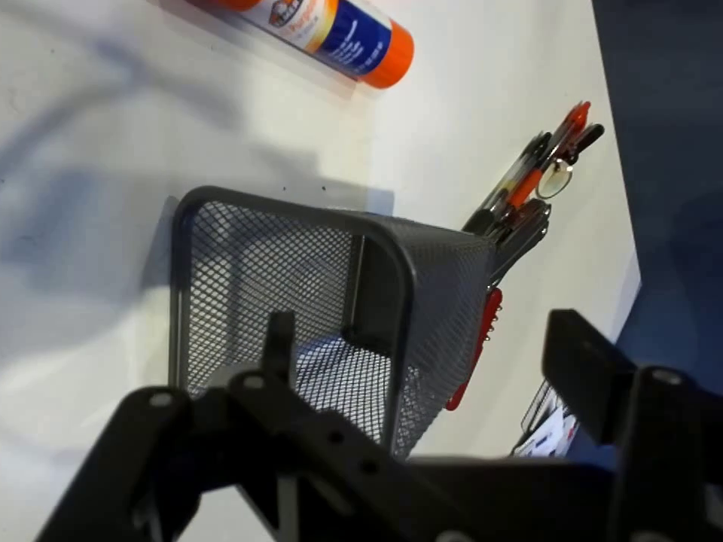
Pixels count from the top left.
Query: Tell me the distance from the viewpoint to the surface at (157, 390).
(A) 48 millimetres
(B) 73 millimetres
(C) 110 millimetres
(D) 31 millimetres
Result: C
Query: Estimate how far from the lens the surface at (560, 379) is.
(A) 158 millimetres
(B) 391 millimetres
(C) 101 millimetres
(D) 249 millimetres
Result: A
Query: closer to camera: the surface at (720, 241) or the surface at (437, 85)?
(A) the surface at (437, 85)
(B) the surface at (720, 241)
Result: A
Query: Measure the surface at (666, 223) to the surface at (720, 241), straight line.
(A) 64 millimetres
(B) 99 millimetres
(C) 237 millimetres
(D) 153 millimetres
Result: A
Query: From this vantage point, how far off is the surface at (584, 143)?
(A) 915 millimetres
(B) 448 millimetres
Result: B
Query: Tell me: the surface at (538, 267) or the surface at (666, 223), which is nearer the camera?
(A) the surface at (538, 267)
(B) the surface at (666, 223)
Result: A
